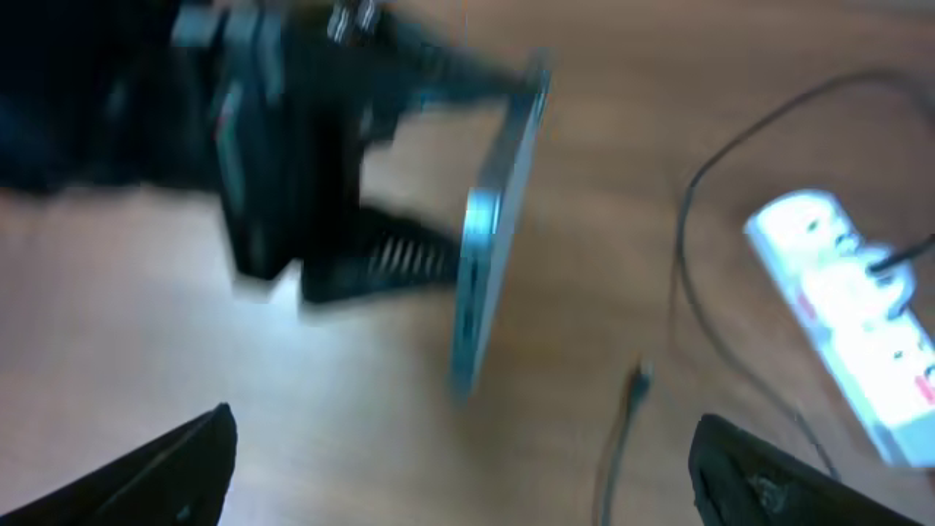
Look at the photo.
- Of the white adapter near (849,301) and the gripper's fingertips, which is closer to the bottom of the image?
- The gripper's fingertips.
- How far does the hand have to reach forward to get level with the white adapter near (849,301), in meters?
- 0.213 meters.
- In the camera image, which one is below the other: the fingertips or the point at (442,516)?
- The point at (442,516).
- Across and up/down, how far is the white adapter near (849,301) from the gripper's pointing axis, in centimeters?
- Right 26.5 centimeters / down 8.8 centimeters.
